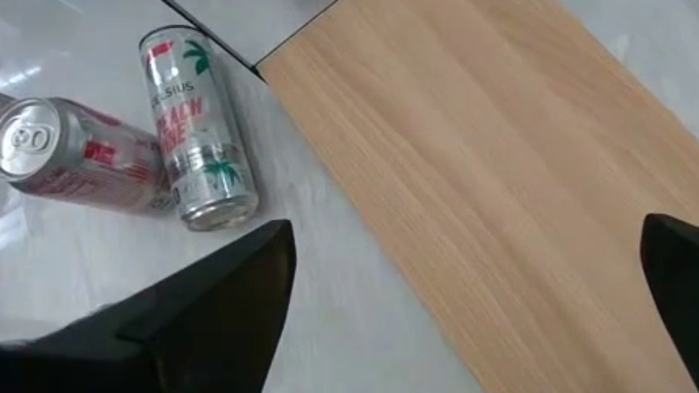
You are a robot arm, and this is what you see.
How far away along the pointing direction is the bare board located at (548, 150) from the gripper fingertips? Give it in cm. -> 21.9
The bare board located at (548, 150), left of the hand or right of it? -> right
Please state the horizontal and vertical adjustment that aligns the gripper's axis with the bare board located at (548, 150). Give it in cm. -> right 7.5 / down 5.3
